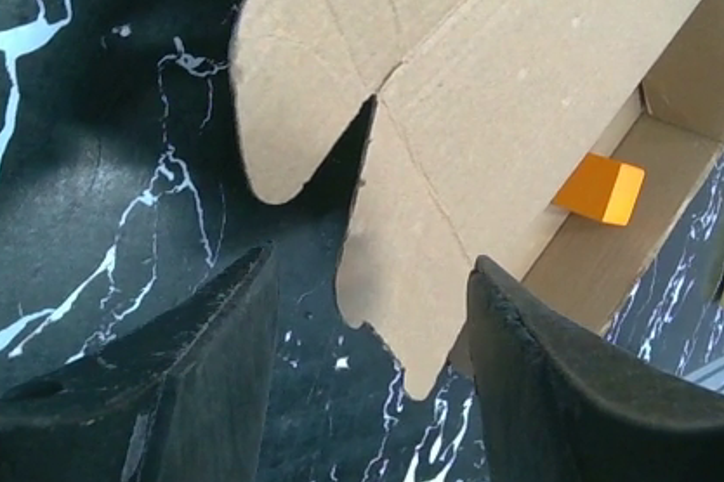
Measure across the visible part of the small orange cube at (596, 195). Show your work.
Actual span: about 2.9 cm
Edges: (589, 218), (609, 158)
Span in the image = sqrt((609 - 589)^2 + (218 - 158)^2) = 63 px
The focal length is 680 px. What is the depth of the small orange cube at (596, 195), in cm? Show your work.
Distance from the camera = focal length * actual span / span in the image = 680 * 2.9 / 63 = 31.3 cm
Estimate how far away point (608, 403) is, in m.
0.067
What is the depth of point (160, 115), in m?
0.180
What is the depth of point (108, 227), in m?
0.179
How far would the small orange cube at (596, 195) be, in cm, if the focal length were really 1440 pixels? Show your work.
Distance from the camera = focal length * actual span / span in the image = 1440 * 2.9 / 63 = 66.3 cm
